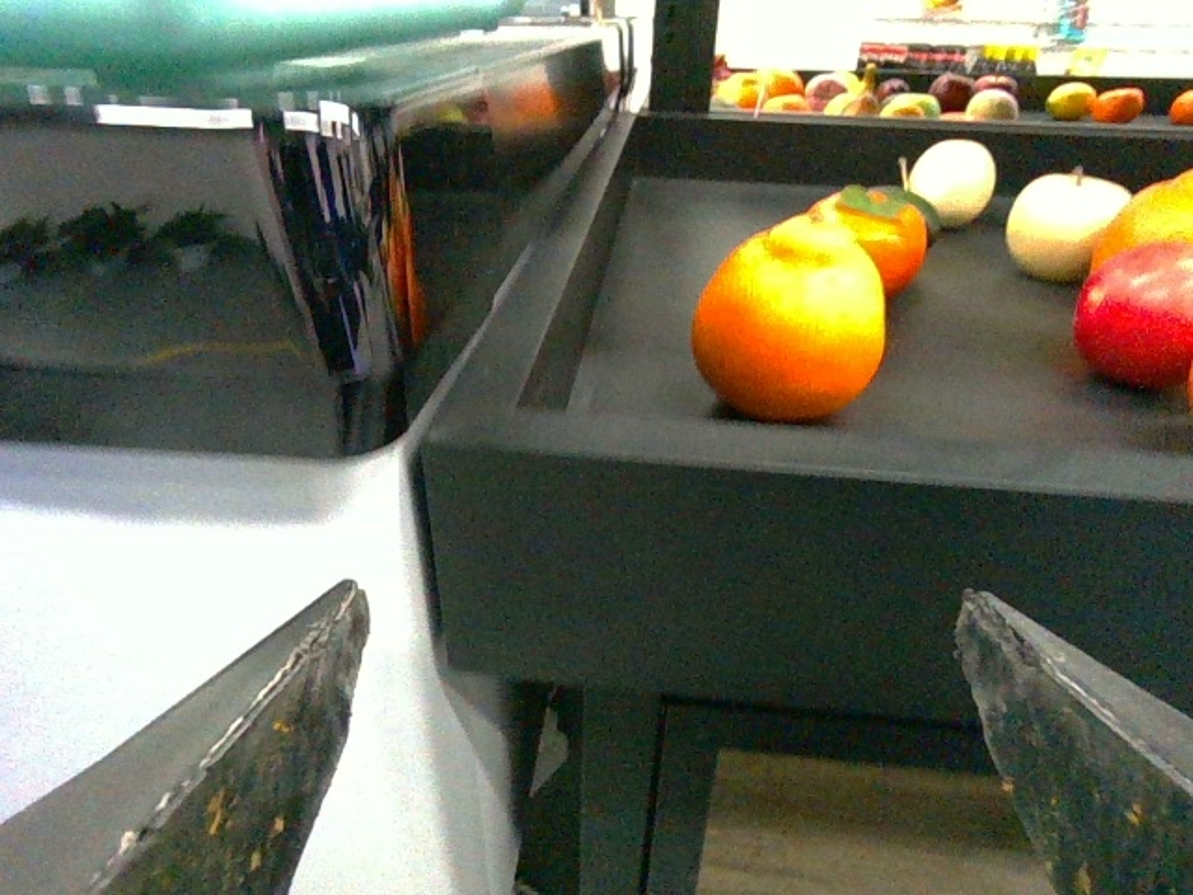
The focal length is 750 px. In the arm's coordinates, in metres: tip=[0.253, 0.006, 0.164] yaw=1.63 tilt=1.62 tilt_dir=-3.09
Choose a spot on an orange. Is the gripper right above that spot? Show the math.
Orange: pixel (789, 325)
Where the gripper would land: (645, 789)
Gap right in the image: about 0.072 m
Gap up in the image: about 0.212 m
Image right, in the arm's axes = (cos(yaw), sin(yaw)) = (cos(1.63), sin(1.63)) = (-0.059, 0.998)
Image up, in the arm's axes = (-sin(yaw), cos(yaw)) = (-0.998, -0.059)
Move = gap right * image right + gap up * image up = 0.072 * (-0.059, 0.998) + 0.212 * (-0.998, -0.059) = (-0.216, 0.059) m
Target = tip + move = (0.253, 0.006) + (-0.216, 0.059) = (0.037, 0.065) m
Distance to move = sqrt((-0.216)^2 + 0.059^2) = 0.224 m
Lined up (within 0.02 m)? 0.224 >= 0.02, so no
